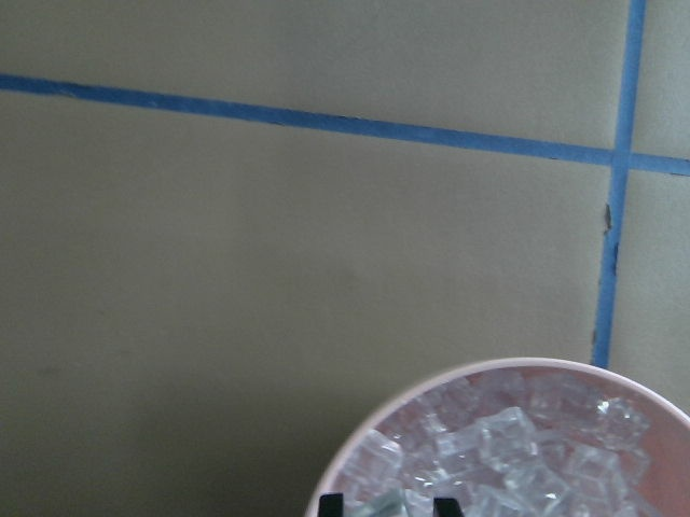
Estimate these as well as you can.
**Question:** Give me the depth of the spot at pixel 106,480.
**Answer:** 307 millimetres.

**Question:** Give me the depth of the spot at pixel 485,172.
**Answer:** 310 millimetres.

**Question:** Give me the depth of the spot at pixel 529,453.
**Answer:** 251 millimetres.

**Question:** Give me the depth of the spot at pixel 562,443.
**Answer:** 248 millimetres.

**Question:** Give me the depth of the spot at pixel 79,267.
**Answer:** 310 millimetres.

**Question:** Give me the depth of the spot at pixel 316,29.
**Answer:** 311 millimetres.

